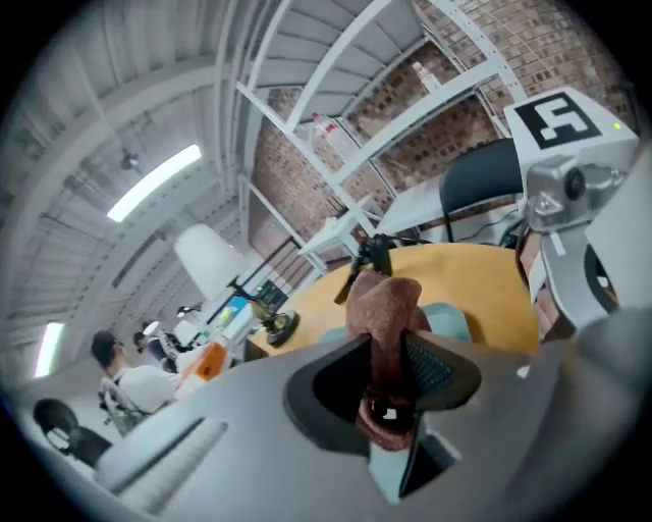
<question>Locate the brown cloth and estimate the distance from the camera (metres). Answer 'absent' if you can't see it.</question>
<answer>385,306, 0.118 m</answer>
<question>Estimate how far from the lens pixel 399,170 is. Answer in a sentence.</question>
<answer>The camera sees pixel 399,170 at a depth of 1.122 m.</answer>
